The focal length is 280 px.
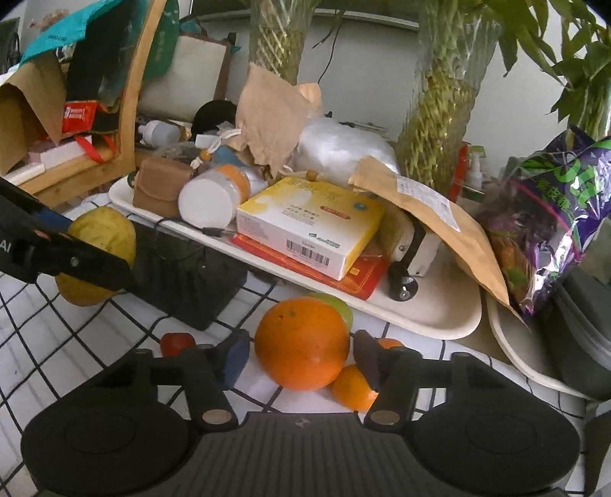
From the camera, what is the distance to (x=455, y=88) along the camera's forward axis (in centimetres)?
22.8

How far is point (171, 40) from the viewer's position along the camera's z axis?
1.794 feet

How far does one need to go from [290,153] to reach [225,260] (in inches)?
5.54

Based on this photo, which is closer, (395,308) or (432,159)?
(395,308)

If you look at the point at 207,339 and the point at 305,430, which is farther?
the point at 207,339

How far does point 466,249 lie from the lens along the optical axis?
0.592ft

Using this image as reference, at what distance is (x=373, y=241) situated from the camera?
27.4 cm

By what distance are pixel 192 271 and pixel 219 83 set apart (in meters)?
0.780

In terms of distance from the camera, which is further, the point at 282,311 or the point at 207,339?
the point at 207,339

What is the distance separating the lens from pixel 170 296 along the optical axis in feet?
0.618

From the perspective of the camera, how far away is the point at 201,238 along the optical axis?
0.760 ft

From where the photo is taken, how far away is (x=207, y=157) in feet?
0.808

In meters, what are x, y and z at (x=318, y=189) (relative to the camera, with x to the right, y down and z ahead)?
(0.016, -0.078, 0.284)

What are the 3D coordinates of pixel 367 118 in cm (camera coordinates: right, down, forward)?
(19.1, -43.2, 74.7)

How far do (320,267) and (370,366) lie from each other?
5.26 inches

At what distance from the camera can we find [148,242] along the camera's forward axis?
0.730 ft

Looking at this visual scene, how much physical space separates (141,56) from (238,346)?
75.8cm
